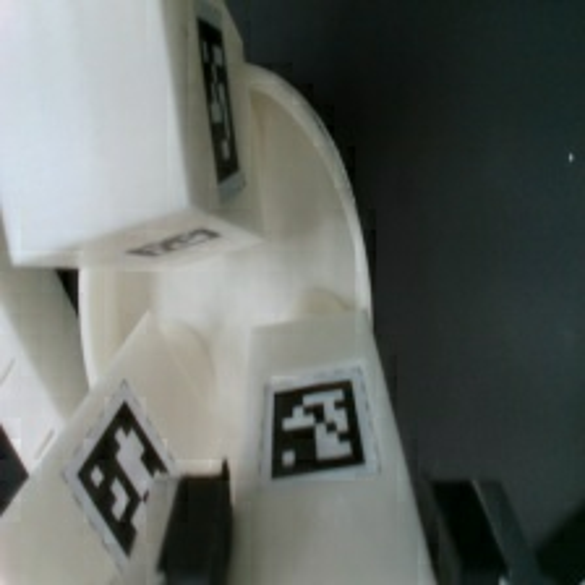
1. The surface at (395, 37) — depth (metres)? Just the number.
0.152
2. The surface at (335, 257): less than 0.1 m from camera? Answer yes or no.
No.
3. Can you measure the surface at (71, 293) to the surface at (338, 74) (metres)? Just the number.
0.124
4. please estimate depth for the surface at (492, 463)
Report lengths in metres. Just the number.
0.173
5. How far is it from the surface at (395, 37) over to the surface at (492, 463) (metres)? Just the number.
0.106
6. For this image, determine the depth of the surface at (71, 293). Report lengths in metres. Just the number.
0.178
